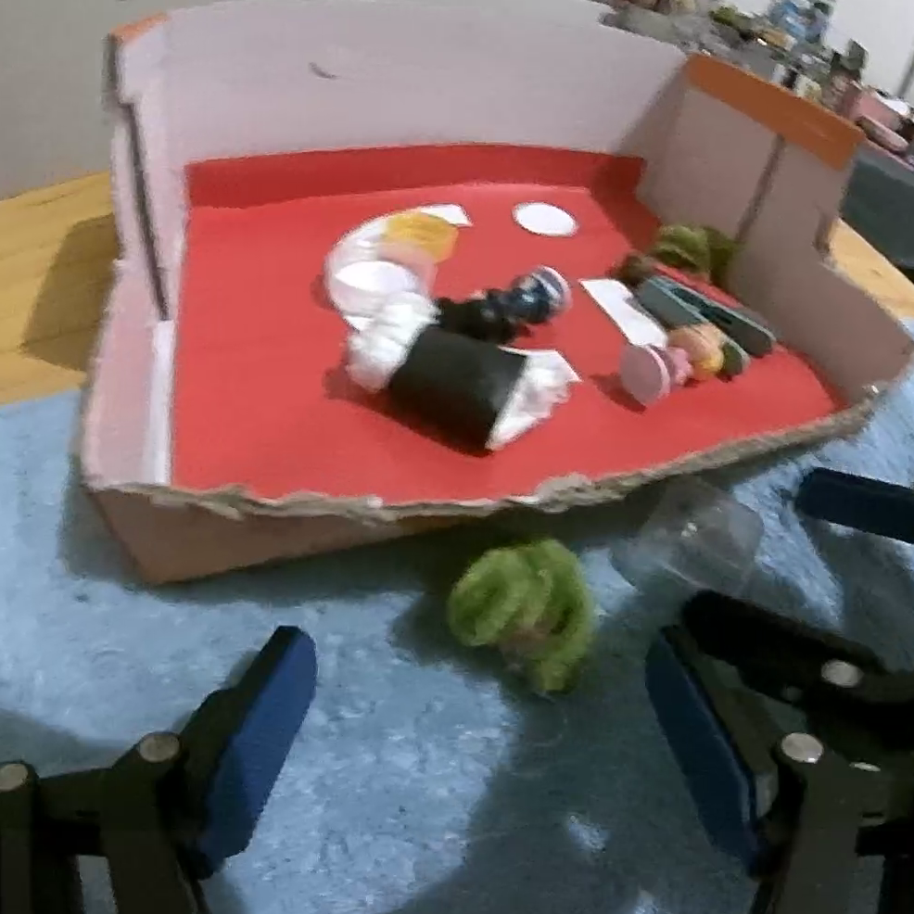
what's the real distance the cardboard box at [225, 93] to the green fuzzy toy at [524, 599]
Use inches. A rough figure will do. About 9in apart.
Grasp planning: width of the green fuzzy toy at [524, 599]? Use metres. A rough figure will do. Maybe 0.03m.
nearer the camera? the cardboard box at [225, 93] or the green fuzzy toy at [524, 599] The closer one is the green fuzzy toy.
